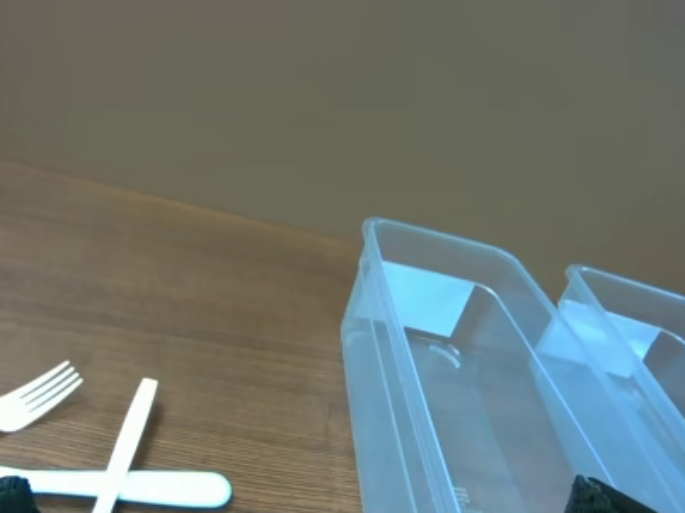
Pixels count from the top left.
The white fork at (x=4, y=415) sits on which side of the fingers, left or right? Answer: Left.
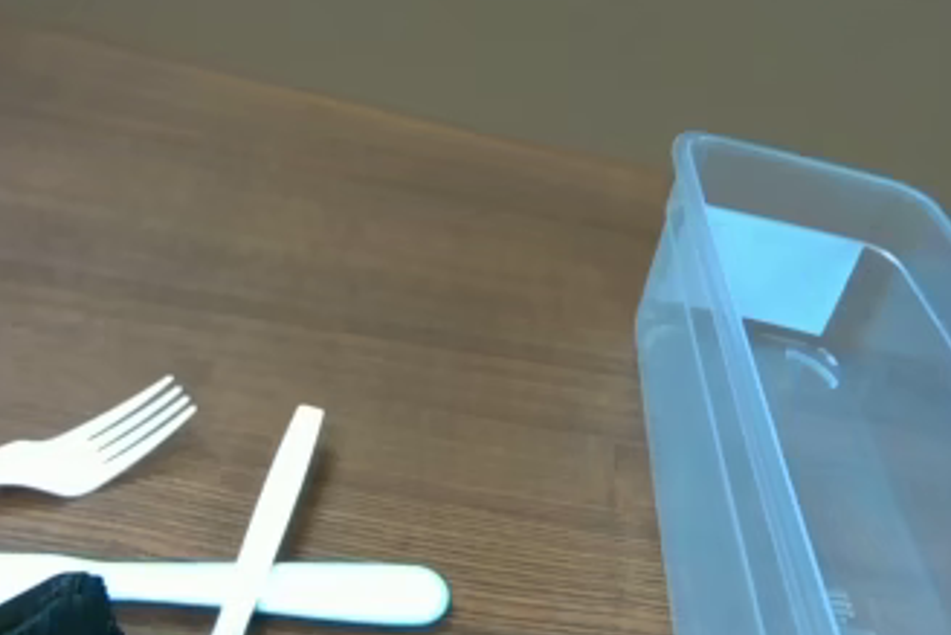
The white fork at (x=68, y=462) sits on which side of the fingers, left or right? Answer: Left.
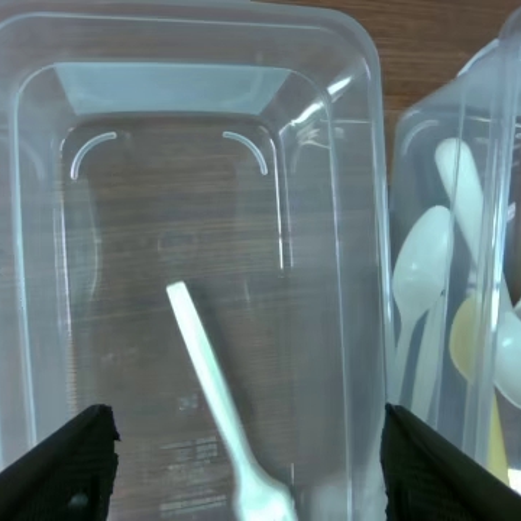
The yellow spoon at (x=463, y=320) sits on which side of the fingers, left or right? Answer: Right.
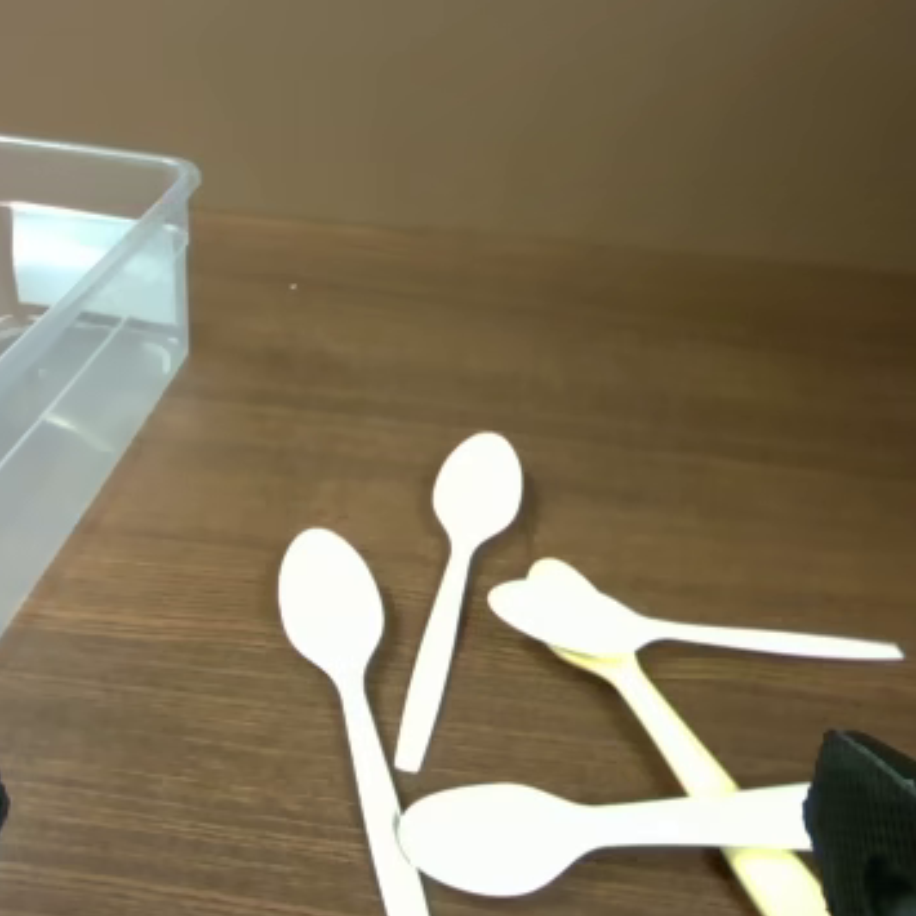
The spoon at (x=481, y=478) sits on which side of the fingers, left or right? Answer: Right.
